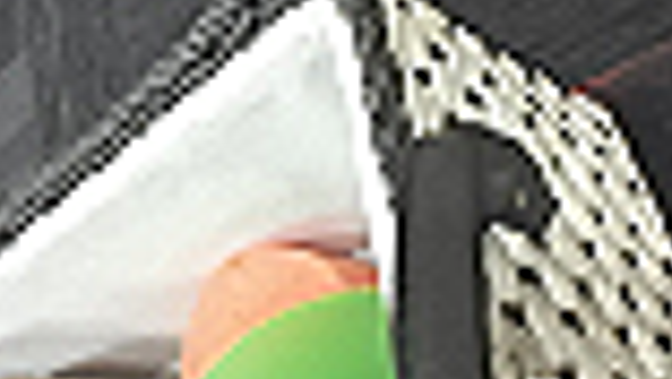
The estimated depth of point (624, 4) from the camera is 78 cm.
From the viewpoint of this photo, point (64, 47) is 150 cm away.
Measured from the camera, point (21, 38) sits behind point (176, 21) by 36 cm.
